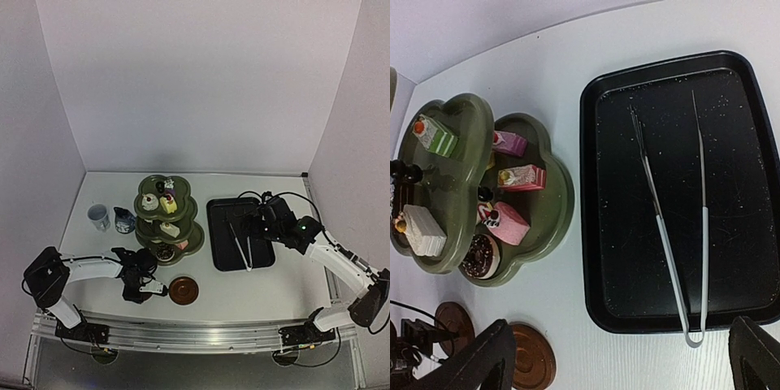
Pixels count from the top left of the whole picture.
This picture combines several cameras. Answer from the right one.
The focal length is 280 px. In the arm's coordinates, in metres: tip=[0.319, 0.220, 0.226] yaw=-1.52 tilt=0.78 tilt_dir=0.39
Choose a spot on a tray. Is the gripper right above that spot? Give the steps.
Tray: at (752, 162)
Spot straight below the gripper: (686, 287)
Gap right in the picture ≈ 0.090 m
Gap up in the picture ≈ 0.141 m
Picture right, in the arm's axes = (cos(yaw), sin(yaw)) = (cos(-1.52), sin(-1.52)) = (0.051, -0.999)
Picture up, in the arm's axes = (-sin(yaw), cos(yaw)) = (0.999, 0.051)
Move = gap right × picture right + gap up × picture up = 0.090 × (0.051, -0.999) + 0.141 × (0.999, 0.051) = (0.145, -0.083) m
New position = tip + move = (0.319, 0.220) + (0.145, -0.083) = (0.464, 0.137) m
Length of the move = √(0.145² + (-0.083)²) = 0.167 m
Lined up (within 0.02 m)? 0.167 ≥ 0.02, so no
